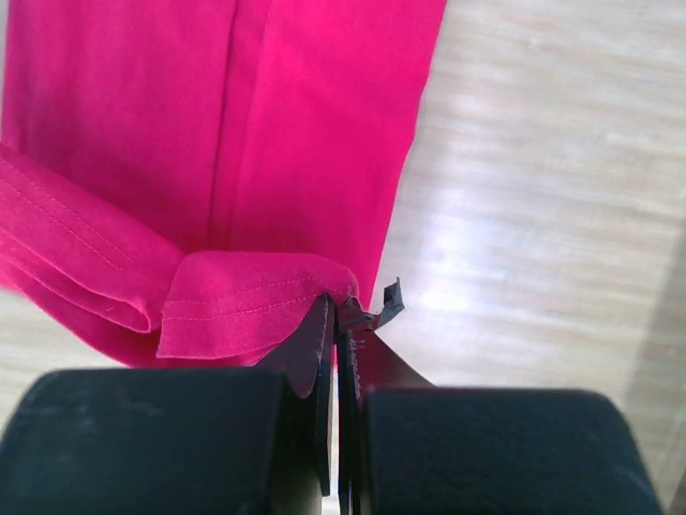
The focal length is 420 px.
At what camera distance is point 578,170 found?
0.241m

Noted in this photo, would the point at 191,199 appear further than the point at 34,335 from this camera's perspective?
No

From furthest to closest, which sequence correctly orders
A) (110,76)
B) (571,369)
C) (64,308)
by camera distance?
(571,369) → (110,76) → (64,308)

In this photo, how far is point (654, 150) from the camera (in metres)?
0.239

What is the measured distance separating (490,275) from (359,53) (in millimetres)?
147

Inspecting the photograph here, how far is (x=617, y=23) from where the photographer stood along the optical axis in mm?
224

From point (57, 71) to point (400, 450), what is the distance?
27.0 cm

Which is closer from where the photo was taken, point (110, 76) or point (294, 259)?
point (294, 259)

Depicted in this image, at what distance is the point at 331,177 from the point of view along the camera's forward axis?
0.770 feet

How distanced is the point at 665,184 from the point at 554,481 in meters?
0.281

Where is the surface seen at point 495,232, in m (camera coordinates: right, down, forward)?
(0.090, -0.015, 0.249)

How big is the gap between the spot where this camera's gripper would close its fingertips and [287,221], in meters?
0.101

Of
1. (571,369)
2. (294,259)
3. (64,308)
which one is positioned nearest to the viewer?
(294,259)

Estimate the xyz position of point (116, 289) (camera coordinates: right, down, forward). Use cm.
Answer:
(-9.3, 1.3, 17.0)

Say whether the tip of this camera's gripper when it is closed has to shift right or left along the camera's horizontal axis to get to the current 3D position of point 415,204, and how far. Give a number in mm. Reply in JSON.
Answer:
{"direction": "right", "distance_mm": 44}

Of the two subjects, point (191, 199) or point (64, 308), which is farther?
point (191, 199)

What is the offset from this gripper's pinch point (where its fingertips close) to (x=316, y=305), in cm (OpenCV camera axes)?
(-0.6, -0.3, -1.6)

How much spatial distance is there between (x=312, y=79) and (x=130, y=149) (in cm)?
10.7

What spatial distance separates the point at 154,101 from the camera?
224 mm

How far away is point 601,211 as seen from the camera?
0.246 metres

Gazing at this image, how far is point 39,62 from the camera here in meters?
0.219

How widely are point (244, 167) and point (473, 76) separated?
13.5 centimetres

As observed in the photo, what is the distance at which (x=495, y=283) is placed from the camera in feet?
0.837

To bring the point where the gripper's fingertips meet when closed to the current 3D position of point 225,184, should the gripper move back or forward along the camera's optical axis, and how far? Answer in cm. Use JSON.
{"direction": "forward", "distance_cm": 8.4}

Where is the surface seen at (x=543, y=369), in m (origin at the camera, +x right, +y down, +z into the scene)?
(0.128, 0.072, 0.268)

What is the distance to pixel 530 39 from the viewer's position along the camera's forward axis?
0.226 metres

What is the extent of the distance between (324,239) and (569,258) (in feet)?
0.488
